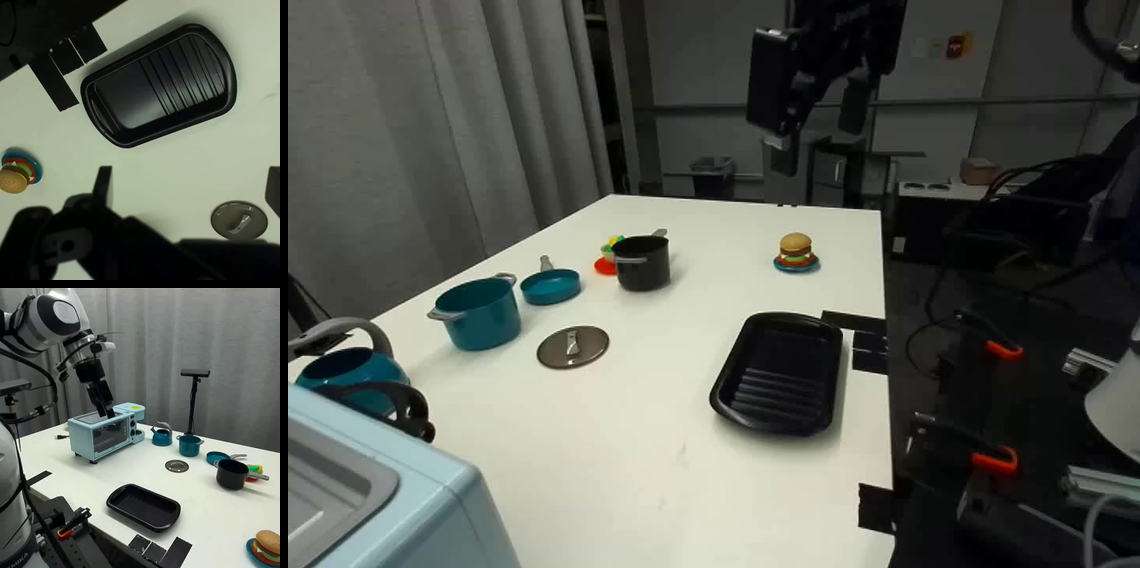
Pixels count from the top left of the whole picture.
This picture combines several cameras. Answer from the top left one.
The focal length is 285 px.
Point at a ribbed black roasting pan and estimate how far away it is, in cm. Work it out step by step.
Position in the image: (162, 85)
Edges: (93, 124), (229, 56)
Apparent span = sqrt((229 - 93)^2 + (124 - 56)^2) = 152 px
True span: about 25.7 cm
Depth = focal length * true span / apparent span = 285 * 25.7 / 152 = 48.2 cm
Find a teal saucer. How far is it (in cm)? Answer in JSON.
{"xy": [38, 171], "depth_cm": 66.0}
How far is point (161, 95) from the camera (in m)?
0.49
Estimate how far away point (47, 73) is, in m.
0.53
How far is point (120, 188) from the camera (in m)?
0.64
